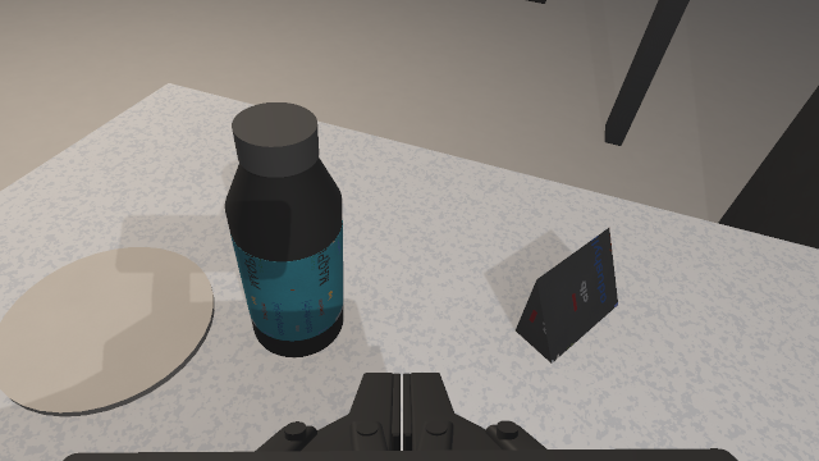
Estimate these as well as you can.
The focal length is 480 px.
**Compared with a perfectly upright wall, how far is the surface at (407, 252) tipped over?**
approx. 90 deg

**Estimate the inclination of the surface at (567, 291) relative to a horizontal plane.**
approx. 60 deg

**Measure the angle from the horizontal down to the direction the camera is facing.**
approx. 44 deg

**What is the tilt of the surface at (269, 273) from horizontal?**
approx. 90 deg

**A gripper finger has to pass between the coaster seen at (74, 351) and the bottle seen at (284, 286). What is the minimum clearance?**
approx. 0.8 in

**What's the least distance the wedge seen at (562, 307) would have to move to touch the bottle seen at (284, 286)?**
approx. 3.7 in

